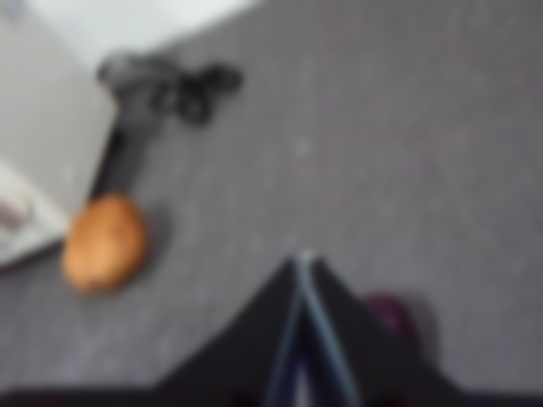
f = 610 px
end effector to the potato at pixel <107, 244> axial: 299 mm
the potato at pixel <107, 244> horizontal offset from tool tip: 155 mm to the left
